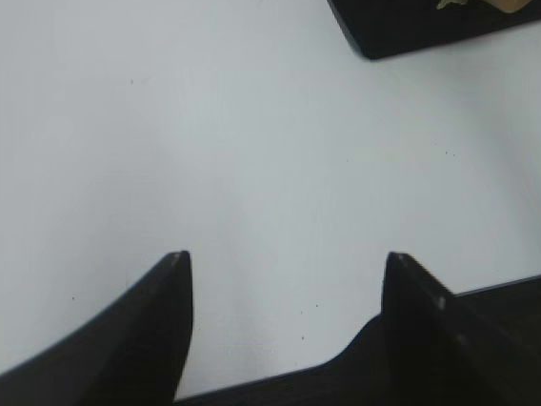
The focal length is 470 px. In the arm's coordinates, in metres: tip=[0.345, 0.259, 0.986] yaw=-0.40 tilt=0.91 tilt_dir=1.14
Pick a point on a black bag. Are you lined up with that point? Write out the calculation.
Black bag: at (393, 6)
Going straight down, the gripper lands at: (267, 385)
Offset right in the picture ≈ 0.106 m
Offset up in the picture ≈ 0.302 m
Picture right, in the arm's axes = (cos(yaw), sin(yaw)) = (cos(-0.40), sin(-0.40)) = (0.921, -0.389)
Picture up, in the arm's axes = (-sin(yaw), cos(yaw)) = (0.389, 0.921)
Move = offset right · picture right + offset up · picture up = 0.106 · (0.921, -0.389) + 0.302 · (0.389, 0.921) = (0.215, 0.237) m
New position = tip + move = (0.345, 0.259) + (0.215, 0.237) = (0.560, 0.496) m
Length of the move = √(0.215² + 0.237²) = 0.320 m
Lined up (within 0.02 m)? 0.320 ≥ 0.02, so no
